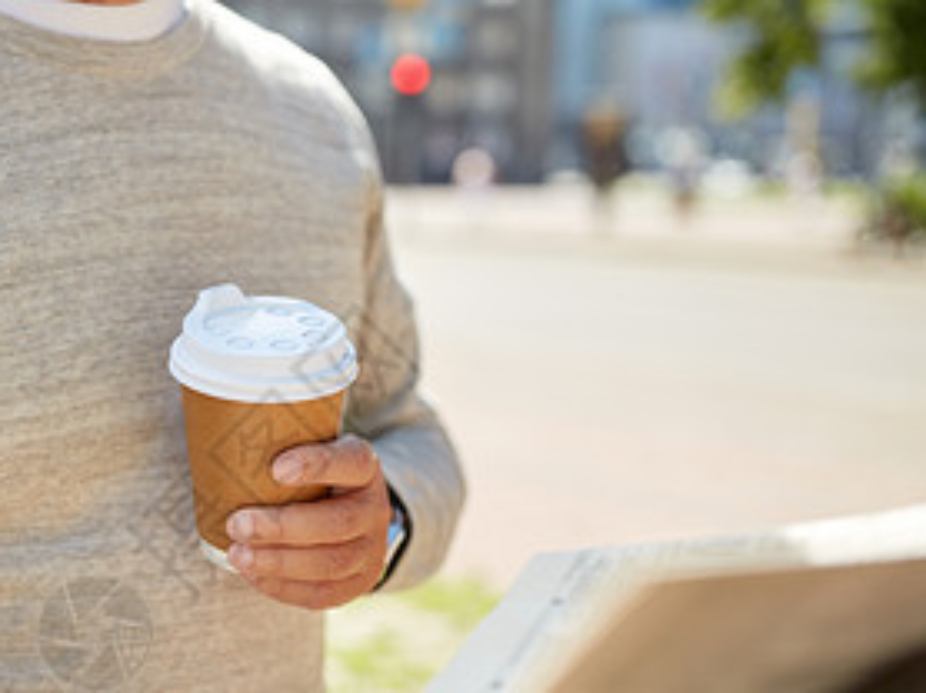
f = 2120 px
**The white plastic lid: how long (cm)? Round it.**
9 cm

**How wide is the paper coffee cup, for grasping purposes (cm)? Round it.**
8 cm

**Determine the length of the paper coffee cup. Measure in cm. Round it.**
13 cm

